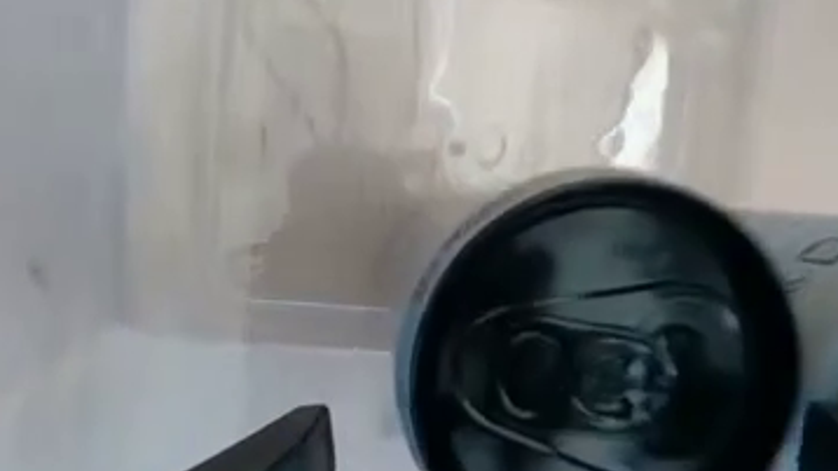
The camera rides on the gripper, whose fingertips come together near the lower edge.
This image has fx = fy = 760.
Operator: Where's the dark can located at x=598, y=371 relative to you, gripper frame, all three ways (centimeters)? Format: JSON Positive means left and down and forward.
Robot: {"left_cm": -0.3, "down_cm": -1.3, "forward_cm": -0.1}
